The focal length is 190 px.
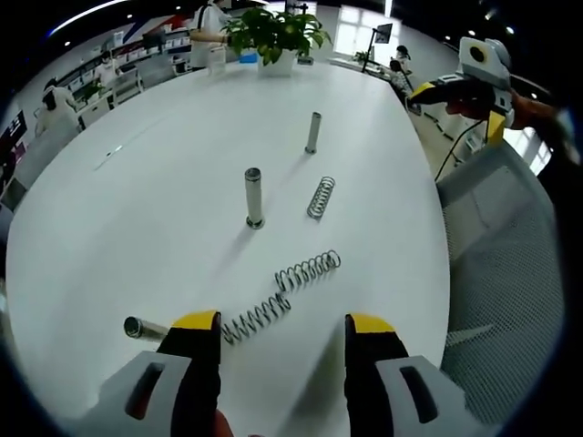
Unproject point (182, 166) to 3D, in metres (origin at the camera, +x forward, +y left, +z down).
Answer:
(0.218, 0.136, -0.080)

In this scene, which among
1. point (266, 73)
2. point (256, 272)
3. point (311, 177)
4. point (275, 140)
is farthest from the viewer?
point (266, 73)

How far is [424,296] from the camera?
141 mm

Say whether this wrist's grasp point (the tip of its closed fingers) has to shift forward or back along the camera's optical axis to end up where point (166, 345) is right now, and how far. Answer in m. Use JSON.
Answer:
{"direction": "back", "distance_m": 0.052}

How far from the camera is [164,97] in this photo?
0.444 meters

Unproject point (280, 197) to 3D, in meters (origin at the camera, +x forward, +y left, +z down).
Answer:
(0.195, 0.007, -0.031)

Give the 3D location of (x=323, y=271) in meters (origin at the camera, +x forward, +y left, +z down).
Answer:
(0.150, -0.030, 0.036)

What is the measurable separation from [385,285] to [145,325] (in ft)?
0.577

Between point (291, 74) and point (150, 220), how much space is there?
77.8 centimetres

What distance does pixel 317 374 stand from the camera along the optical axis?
0.341ft

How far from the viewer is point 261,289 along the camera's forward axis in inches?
5.48

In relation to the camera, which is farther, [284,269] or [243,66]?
[243,66]

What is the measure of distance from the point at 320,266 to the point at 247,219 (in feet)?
0.249

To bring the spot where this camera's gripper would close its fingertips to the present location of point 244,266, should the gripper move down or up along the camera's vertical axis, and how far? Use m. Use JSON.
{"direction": "up", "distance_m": 0.027}

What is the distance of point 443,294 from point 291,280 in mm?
160

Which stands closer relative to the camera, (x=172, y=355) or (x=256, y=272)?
(x=172, y=355)

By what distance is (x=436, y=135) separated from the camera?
2.718 m

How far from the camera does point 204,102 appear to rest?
0.374 meters

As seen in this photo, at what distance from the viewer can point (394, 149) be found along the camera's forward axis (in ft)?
0.969

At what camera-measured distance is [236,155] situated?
9.25 inches

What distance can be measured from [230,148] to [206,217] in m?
0.121

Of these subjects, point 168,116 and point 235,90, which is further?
point 235,90

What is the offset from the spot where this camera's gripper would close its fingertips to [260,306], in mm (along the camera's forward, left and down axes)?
(16, 23, -1)

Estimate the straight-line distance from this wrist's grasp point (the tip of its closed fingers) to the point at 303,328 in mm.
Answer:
18

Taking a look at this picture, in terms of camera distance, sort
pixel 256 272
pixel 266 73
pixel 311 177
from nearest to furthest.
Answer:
pixel 256 272 < pixel 311 177 < pixel 266 73

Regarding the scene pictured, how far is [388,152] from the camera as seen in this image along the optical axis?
284 mm

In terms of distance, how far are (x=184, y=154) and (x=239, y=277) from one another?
0.201 metres
